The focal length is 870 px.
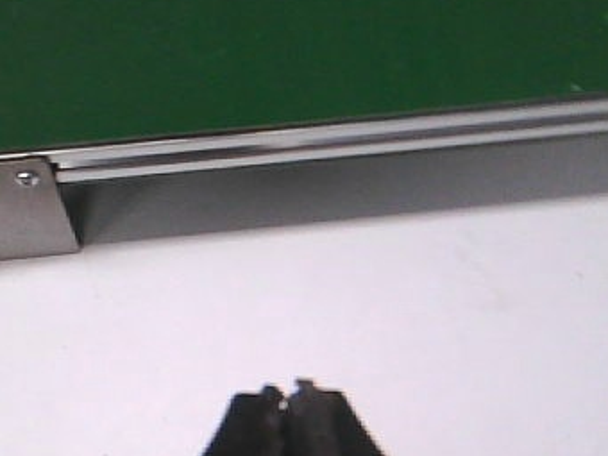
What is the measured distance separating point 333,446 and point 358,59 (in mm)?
241

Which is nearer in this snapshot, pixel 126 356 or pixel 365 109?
pixel 365 109

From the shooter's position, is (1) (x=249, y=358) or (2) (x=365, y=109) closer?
(2) (x=365, y=109)

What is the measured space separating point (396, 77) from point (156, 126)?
88 millimetres

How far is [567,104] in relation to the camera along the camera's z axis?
0.321 meters

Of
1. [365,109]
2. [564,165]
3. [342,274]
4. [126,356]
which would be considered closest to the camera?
[365,109]

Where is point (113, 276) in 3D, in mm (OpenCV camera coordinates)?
(-77, 20, 353)

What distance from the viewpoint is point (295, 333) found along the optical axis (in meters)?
0.346

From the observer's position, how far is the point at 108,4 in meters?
0.331

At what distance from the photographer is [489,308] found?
1.166ft

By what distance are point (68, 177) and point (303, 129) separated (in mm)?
85

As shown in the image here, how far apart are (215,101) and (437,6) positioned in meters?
0.095

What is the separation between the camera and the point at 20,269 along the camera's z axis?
352mm

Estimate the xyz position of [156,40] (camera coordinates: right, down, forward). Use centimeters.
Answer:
(-5.4, -6.9, 32.4)

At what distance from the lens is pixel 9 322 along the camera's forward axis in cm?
34.1

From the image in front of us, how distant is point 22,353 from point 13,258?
4.2 cm

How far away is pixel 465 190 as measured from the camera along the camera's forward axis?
381mm

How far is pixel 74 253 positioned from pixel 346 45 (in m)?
0.138

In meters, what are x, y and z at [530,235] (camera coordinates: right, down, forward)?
(0.095, 0.003, 0.372)

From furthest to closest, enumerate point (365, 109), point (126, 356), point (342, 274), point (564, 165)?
point (564, 165), point (342, 274), point (126, 356), point (365, 109)

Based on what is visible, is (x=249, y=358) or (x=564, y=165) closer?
(x=249, y=358)

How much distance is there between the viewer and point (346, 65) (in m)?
0.323

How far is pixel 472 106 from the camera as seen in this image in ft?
1.038
